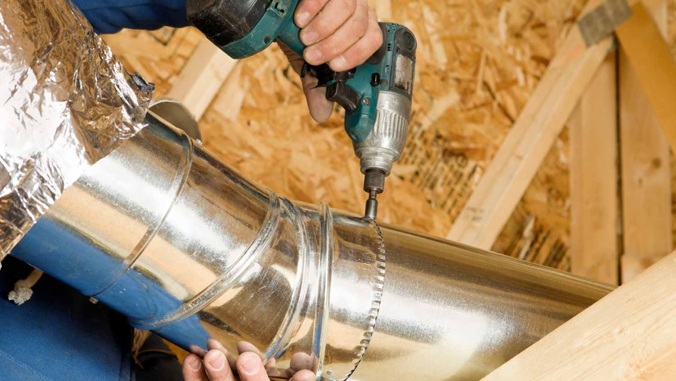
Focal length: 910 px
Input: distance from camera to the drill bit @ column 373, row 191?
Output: 88.0 cm
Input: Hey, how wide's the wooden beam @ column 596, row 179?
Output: 8.2 cm
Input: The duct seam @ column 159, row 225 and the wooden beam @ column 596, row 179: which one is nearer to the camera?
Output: the duct seam
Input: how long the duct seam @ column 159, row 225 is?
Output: 14.1 cm
